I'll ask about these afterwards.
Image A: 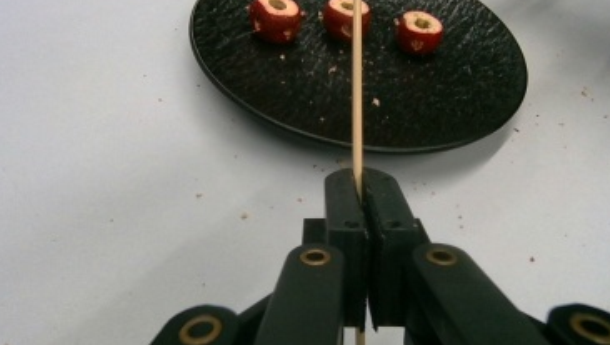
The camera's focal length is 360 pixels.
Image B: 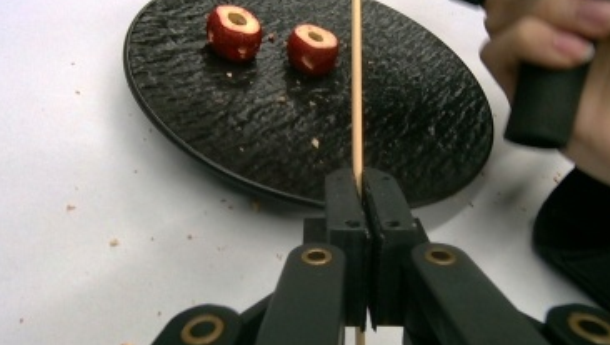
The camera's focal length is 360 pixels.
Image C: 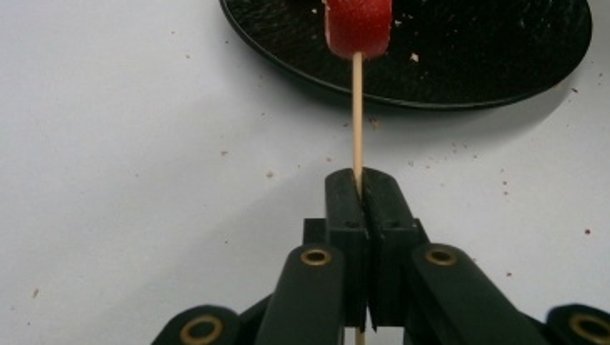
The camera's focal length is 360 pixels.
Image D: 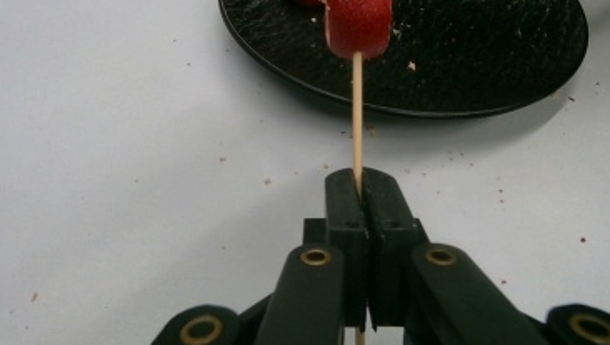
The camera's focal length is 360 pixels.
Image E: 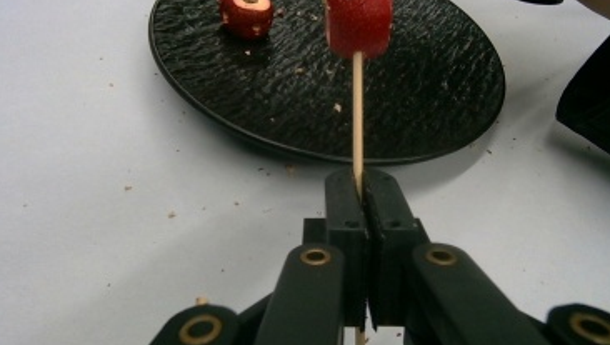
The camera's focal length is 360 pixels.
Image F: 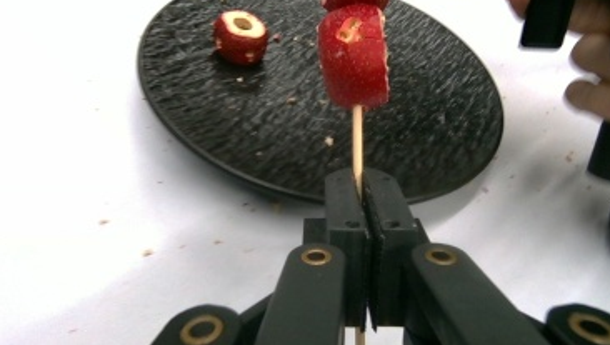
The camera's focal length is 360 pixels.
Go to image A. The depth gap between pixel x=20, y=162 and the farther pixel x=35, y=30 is 0.059 m.
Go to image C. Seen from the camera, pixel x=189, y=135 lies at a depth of 0.169 m.
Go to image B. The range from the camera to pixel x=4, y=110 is 0.168 m.
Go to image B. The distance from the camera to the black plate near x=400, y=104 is 0.220 m.
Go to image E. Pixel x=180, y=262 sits 0.142 m from the camera.
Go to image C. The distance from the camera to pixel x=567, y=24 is 0.189 m.
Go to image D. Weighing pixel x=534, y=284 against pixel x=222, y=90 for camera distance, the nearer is pixel x=534, y=284.
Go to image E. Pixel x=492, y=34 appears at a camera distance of 0.287 m.
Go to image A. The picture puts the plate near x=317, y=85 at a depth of 0.208 m.
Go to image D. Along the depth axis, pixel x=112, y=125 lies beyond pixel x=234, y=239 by 0.032 m.
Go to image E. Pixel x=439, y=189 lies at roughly 0.181 m from the camera.
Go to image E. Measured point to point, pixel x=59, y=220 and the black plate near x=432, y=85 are 0.199 m apart.
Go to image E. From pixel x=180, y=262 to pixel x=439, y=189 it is 0.126 m.
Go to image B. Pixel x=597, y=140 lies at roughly 0.137 m from the camera.
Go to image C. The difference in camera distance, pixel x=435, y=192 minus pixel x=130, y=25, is -0.059 m.
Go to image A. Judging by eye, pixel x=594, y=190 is 0.191 m from the camera.
